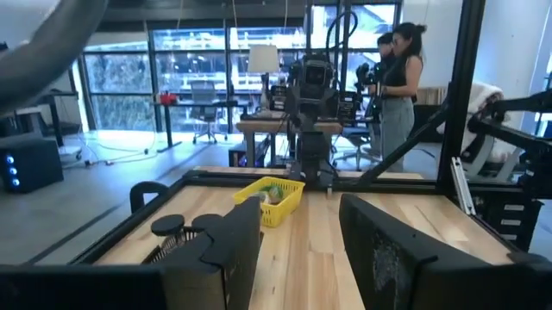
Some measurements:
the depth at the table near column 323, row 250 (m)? 0.50 m
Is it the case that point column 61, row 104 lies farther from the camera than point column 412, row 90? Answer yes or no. yes
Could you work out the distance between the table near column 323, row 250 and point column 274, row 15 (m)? 4.64 m
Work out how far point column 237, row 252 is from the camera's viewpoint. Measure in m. 0.07 m
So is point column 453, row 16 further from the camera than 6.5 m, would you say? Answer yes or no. no
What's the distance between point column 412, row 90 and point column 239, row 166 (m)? 1.64 m
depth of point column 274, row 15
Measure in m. 4.44 m
